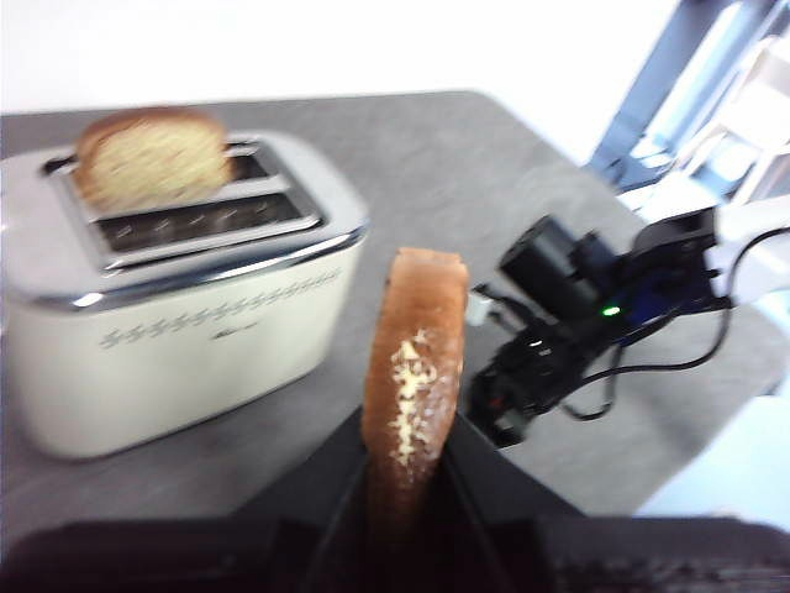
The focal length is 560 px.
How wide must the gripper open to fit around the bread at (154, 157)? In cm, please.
Probably around 6.5 cm.
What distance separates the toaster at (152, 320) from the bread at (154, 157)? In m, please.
About 0.111 m apart.
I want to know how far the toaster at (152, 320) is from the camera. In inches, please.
13.8 in, roughly.
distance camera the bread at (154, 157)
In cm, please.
Looks like 37.7 cm.
